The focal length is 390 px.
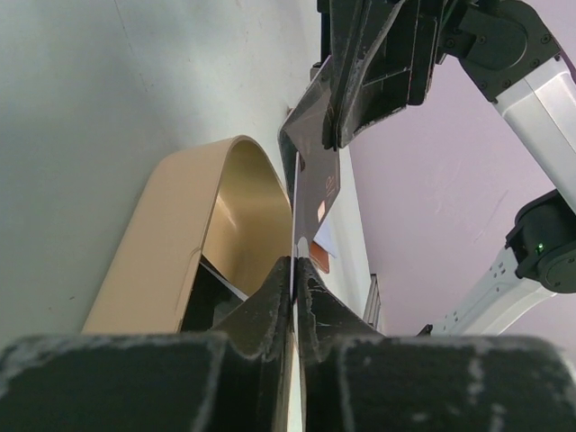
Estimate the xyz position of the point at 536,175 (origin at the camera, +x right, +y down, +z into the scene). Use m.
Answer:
(0.510, -0.084, 0.774)

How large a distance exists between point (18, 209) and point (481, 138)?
33.08 inches

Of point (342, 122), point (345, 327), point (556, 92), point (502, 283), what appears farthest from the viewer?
point (502, 283)

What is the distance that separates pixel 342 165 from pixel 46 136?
1.983ft

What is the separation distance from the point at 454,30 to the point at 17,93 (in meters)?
0.268

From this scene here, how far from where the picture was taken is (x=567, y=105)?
0.986 feet

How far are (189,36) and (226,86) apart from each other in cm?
4.6

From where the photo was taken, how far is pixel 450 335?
1.795 ft

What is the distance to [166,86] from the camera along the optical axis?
203 mm

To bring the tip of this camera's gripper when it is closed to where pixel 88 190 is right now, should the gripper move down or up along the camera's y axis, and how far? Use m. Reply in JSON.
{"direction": "up", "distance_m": 0.028}

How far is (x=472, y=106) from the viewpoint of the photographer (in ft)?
2.556

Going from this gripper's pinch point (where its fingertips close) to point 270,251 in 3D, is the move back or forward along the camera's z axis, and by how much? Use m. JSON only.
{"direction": "forward", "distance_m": 0.088}

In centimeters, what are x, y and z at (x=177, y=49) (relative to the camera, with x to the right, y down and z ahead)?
(-6.2, -9.4, 22.0)

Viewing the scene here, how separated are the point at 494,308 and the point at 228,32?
17.09 inches

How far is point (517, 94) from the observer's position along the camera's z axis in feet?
0.973

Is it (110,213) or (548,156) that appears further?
(548,156)

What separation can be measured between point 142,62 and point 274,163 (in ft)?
0.579

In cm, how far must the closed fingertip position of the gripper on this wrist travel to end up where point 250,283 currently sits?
9.2

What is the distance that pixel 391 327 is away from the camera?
0.940m

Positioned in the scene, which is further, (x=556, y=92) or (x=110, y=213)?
(x=556, y=92)

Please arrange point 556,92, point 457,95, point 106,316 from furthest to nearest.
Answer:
1. point 457,95
2. point 556,92
3. point 106,316

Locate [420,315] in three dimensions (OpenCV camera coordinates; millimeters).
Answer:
(317, 238, 913)

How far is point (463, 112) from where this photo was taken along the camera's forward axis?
2.580 ft

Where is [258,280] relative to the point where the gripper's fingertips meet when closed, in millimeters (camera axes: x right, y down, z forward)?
(-20, 21, 86)

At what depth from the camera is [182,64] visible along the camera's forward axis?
222mm

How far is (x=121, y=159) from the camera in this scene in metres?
0.165

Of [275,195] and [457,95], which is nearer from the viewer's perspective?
[275,195]
